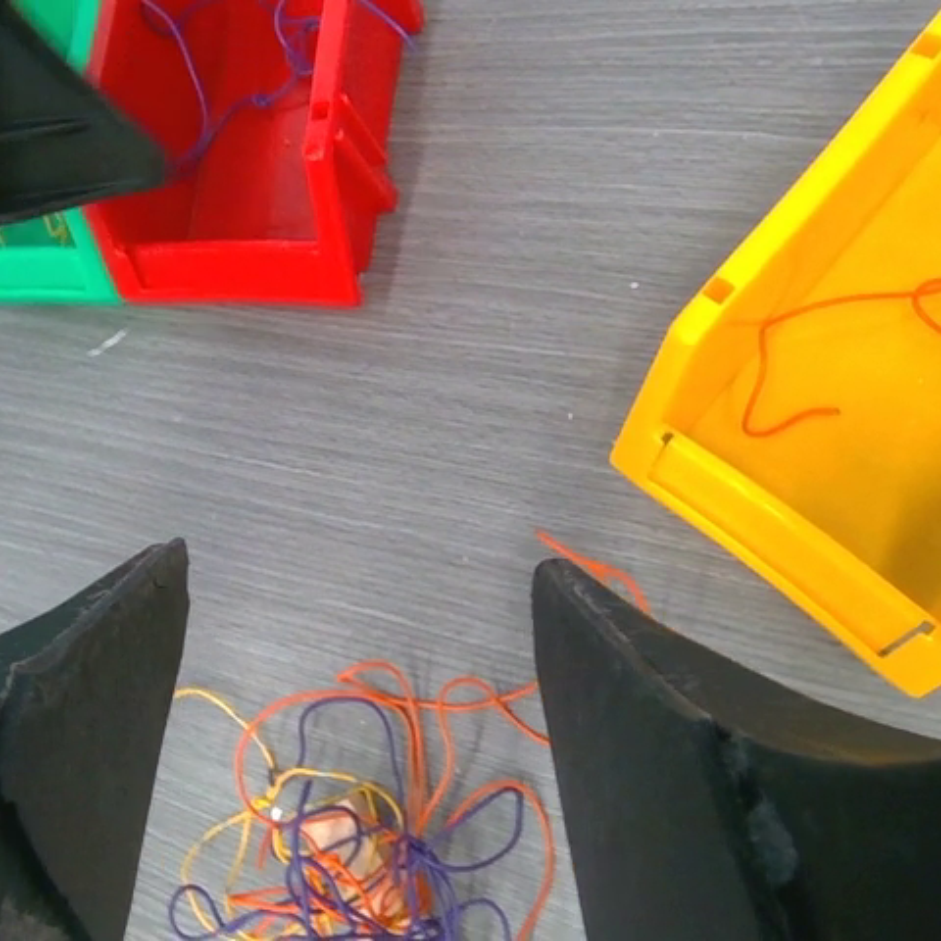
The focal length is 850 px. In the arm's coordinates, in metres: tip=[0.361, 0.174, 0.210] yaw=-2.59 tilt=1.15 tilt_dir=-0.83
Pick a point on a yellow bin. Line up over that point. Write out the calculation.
Yellow bin: pixel (932, 514)
Where the gripper would land: (557, 626)
Error right in the picture ≈ 0.129 m
Error up in the picture ≈ 0.036 m
Picture right, in the arm's axes = (cos(yaw), sin(yaw)) = (cos(-2.59), sin(-2.59)) = (-0.852, -0.524)
Picture up, in the arm's axes = (-sin(yaw), cos(yaw)) = (0.524, -0.852)
Move = error right × picture right + error up × picture up = 0.129 × (-0.852, -0.524) + 0.036 × (0.524, -0.852) = (-0.091, -0.098) m
New position = tip + move = (0.361, 0.174) + (-0.091, -0.098) = (0.270, 0.076) m
Length of the move = √((-0.091)² + (-0.098)²) = 0.134 m
Lined up before moving (within 0.02 m)? 0.134 ≥ 0.02, so no
